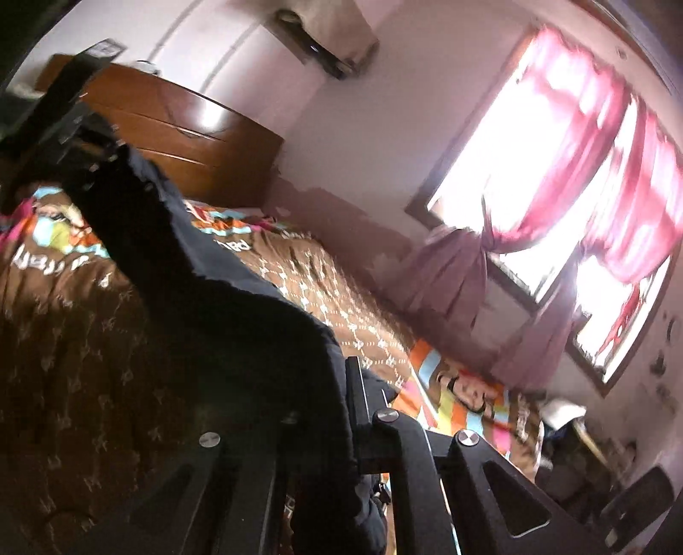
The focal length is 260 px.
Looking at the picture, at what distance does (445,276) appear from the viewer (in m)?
1.167

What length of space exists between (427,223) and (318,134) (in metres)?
0.852

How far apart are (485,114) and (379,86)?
648 millimetres

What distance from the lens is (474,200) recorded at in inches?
45.56

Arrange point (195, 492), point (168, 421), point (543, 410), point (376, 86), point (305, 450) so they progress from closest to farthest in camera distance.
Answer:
point (195, 492), point (305, 450), point (168, 421), point (543, 410), point (376, 86)

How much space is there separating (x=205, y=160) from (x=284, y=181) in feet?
1.907

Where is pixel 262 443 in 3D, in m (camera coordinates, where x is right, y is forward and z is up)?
(-0.022, 0.066, -0.044)

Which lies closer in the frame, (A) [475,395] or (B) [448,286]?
(A) [475,395]

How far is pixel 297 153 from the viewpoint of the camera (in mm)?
1447

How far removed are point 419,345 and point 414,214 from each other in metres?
0.663

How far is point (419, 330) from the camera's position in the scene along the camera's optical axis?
1273 mm

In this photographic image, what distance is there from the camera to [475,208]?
1.162m

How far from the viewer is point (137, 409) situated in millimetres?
242

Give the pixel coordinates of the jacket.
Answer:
[222, 308]

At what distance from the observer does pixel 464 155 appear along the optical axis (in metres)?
1.123

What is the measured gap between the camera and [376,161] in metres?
1.294

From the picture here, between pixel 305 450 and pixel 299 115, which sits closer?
pixel 305 450

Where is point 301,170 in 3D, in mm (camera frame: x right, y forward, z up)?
(-222, 1461, 757)
